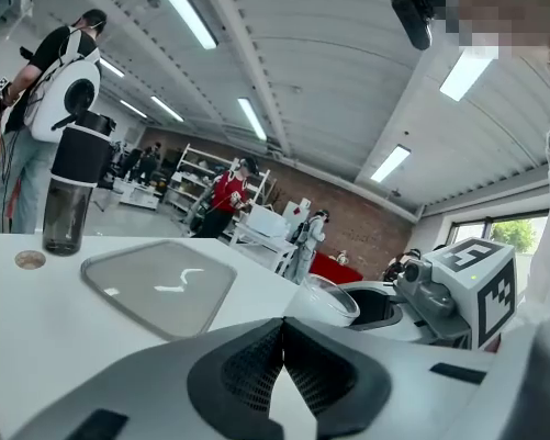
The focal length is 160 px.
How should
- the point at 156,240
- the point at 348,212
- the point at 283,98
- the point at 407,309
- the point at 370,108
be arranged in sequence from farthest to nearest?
the point at 348,212, the point at 283,98, the point at 370,108, the point at 156,240, the point at 407,309

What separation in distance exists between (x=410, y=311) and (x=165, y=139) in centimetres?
735.5

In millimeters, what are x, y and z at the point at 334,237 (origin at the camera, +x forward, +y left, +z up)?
(4093, -1519, -440)

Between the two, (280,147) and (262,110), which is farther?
(280,147)

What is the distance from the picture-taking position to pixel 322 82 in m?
1.908

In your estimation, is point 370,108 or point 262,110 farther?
point 262,110

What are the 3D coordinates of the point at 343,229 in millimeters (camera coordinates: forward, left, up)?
(4065, -1744, -239)

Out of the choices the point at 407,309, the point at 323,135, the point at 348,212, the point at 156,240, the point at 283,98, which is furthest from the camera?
the point at 348,212

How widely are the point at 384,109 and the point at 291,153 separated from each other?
287.3cm

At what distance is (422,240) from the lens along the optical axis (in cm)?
300.0

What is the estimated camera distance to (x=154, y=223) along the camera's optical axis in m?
2.768

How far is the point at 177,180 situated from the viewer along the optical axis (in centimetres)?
345.4

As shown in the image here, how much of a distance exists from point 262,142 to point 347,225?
3.134 meters

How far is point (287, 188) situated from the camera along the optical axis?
4.493 meters

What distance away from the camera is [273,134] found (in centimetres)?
390.1

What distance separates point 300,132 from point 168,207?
3886 mm

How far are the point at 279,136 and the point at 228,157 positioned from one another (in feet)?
6.038

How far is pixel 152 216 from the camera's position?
3020 mm

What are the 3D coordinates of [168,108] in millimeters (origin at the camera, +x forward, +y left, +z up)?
(3857, 2999, 3200)

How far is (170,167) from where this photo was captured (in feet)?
16.153

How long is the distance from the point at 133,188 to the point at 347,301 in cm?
407.2

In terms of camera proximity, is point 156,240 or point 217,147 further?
point 217,147

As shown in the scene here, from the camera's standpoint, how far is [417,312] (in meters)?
0.099
